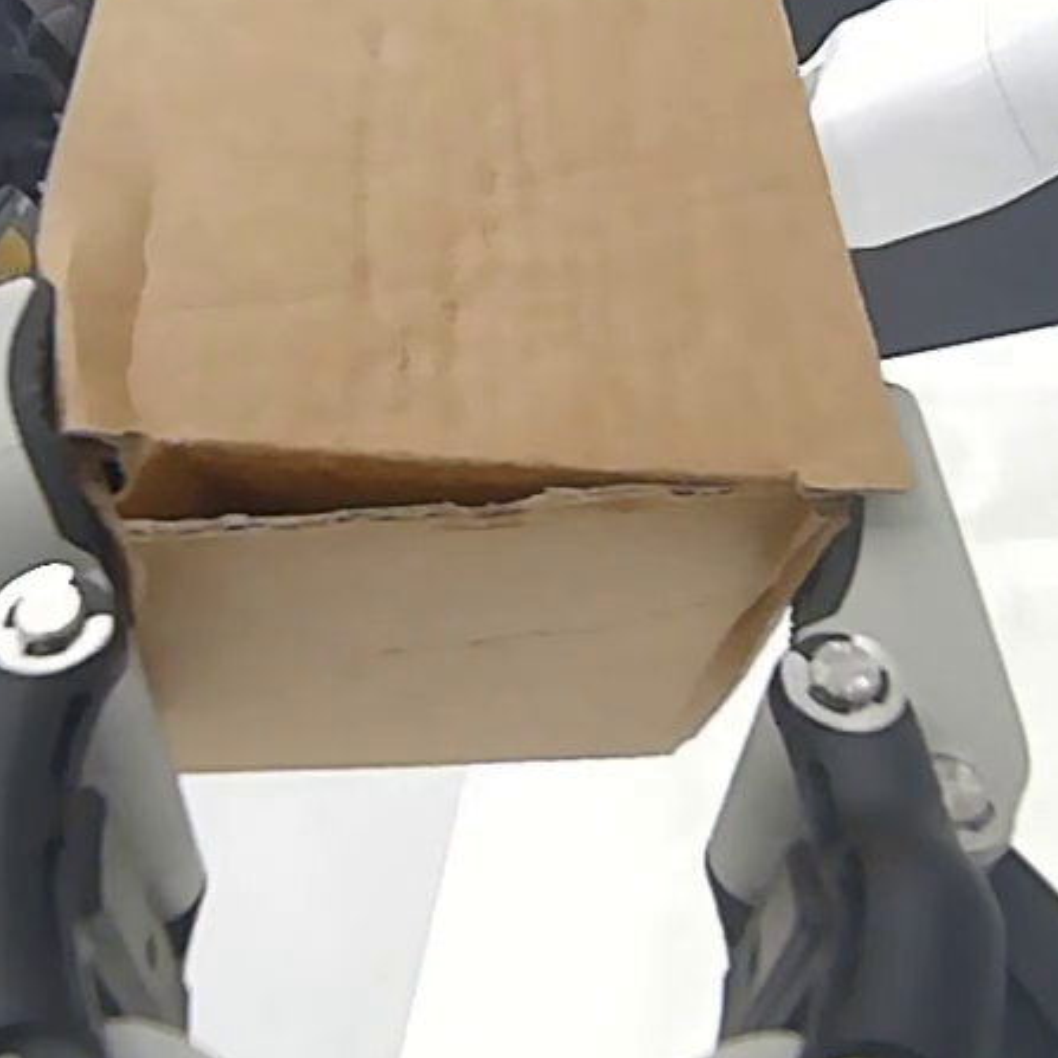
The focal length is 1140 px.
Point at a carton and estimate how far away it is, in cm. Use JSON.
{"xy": [462, 358], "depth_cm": 10.6}
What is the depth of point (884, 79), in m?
0.489
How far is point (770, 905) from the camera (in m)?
0.090
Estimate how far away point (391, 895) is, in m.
1.548
